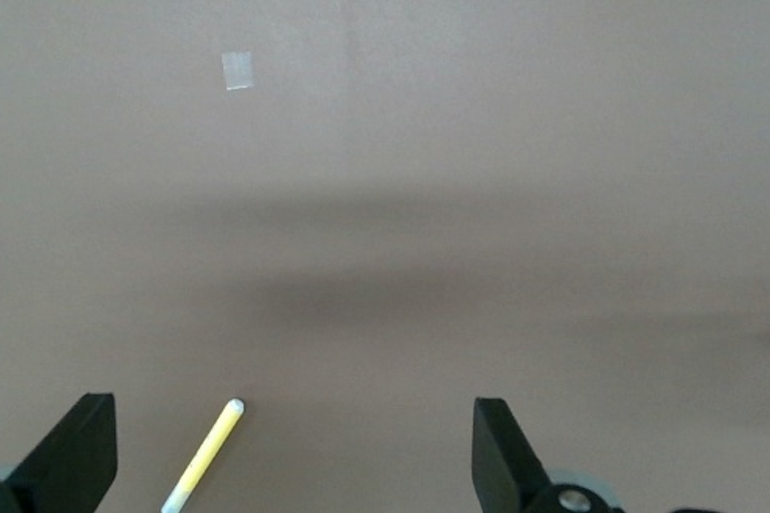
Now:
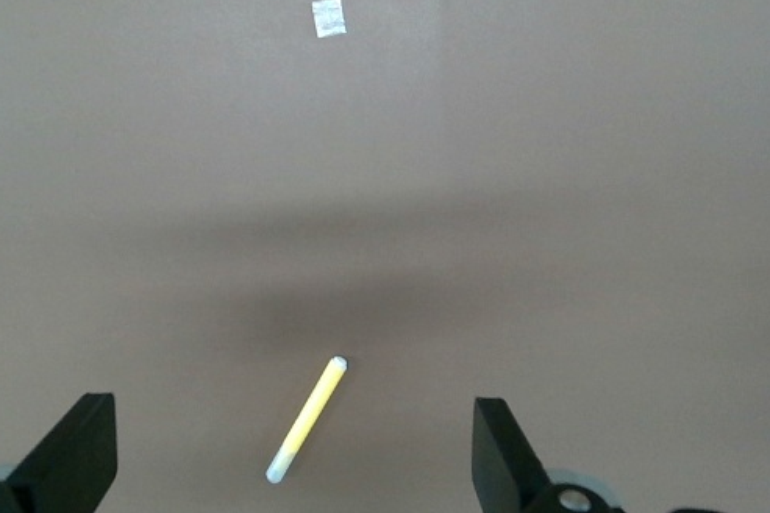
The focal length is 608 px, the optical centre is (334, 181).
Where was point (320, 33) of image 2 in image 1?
[229, 86]
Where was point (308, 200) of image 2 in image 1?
[212, 246]
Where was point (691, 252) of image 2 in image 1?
[584, 316]
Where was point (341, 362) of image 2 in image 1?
[237, 404]
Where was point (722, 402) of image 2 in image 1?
[610, 461]
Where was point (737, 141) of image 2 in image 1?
[633, 211]
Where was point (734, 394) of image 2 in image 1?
[622, 454]
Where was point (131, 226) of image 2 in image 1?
[39, 261]
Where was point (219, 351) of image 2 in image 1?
[121, 387]
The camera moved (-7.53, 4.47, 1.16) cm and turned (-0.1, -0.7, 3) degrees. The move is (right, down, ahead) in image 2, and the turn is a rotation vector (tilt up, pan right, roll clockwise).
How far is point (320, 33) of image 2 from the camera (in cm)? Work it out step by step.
Same point in image 1: (229, 86)
Lens distortion: small
With the camera's turn undone = (229, 86) rotated by (0.1, 0.7, -3) degrees = (232, 91)
Disparity in x = 232 - 320 = -88 px
Pixels from centre = 232 - 334 = -102 px
Depth = (focal length * move right - pixels from centre * move ahead) / disparity = (608 * (-7.53) - (-102) * 1.16) / (-88) = (-4578.24 - (-118.32)) / (-88) = -4459.92 / (-88) = 50.7 cm
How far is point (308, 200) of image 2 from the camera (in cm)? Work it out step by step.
Same point in image 1: (212, 246)
Lens distortion: small
With the camera's turn undone = (212, 246) rotated by (0.1, 0.7, -3) degrees = (223, 251)
Disparity in x = 223 - 308 = -85 px
Pixels from centre = 223 - 334 = -111 px
Depth = (focal length * move right - pixels from centre * move ahead) / disparity = (608 * (-7.53) - (-111) * 1.16) / (-85) = (-4578.24 - (-128.76)) / (-85) = -4449.48 / (-85) = 52.3 cm
